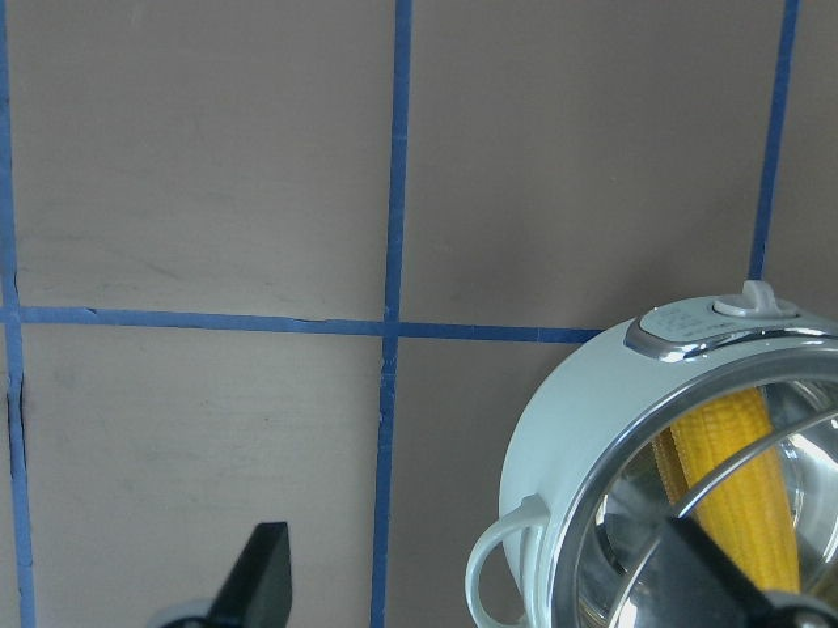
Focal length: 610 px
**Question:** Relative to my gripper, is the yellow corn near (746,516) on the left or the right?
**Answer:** Right, I think.

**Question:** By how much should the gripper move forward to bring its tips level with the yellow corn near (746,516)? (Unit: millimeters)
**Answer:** Estimated 160 mm.

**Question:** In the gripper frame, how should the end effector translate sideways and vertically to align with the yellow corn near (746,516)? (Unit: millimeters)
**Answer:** It's 163 mm to the right and 68 mm down in the gripper's frame.

